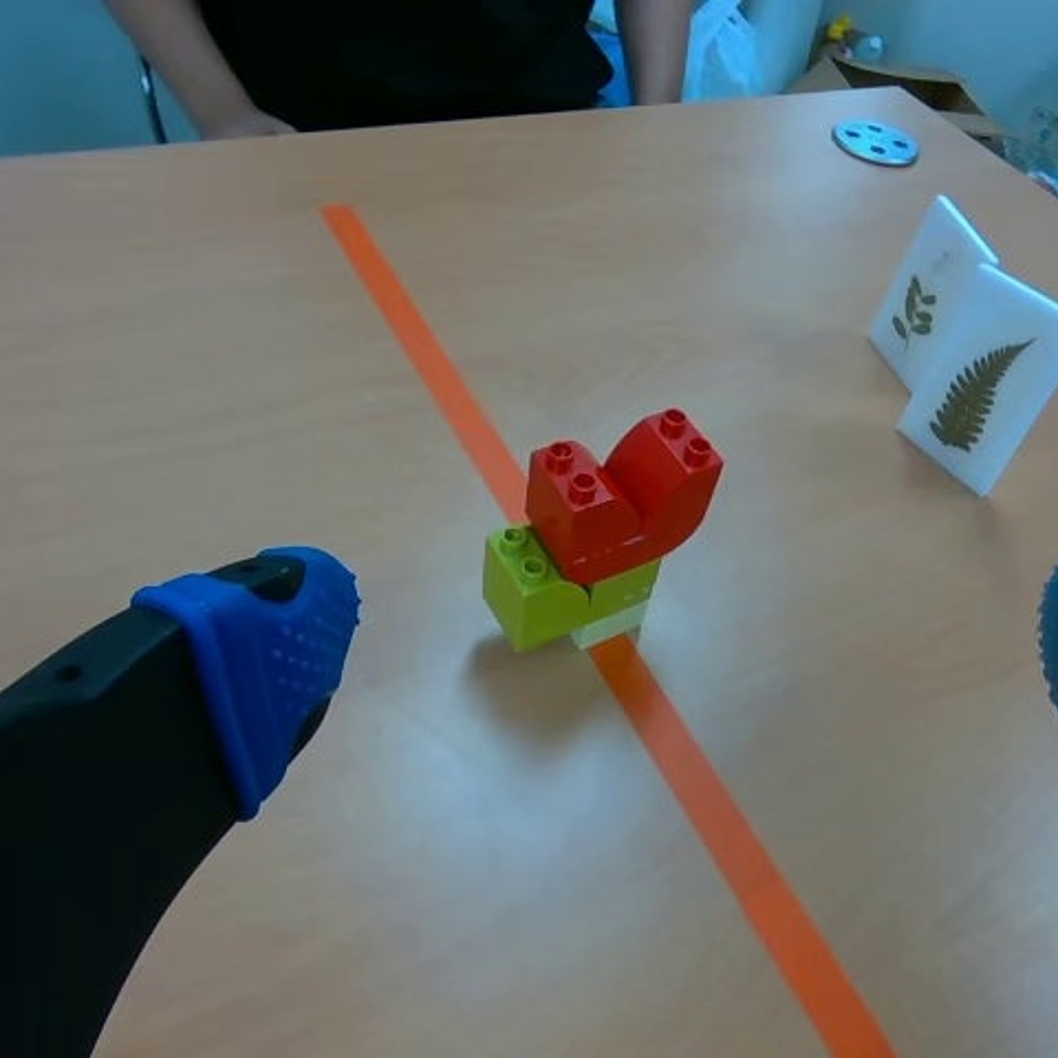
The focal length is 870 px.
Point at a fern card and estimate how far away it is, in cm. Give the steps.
Location: (1012, 342)
Edges: (932, 458), (1040, 294)
Apparent span = √((1040 - 932)² + (458 - 294)²) = 196 px
Actual span ≈ 10.4 cm
Depth = focal length × actual span / apparent span = 870 × 10.4 / 196 = 46.2 cm
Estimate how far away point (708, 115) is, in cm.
70.8
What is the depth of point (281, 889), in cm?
28.6
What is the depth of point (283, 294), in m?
0.475
